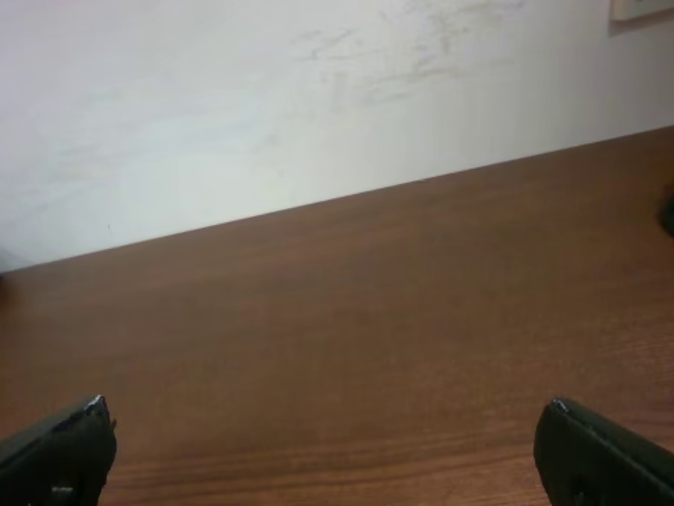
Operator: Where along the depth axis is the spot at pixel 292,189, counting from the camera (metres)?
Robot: 0.621 metres
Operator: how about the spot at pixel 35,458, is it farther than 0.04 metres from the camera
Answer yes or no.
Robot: yes
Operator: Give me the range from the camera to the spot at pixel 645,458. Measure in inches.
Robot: 2.6 inches
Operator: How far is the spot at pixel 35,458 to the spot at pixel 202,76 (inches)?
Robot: 21.8 inches
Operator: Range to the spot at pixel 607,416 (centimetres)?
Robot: 26.8 centimetres
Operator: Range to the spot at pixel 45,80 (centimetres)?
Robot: 54.4 centimetres
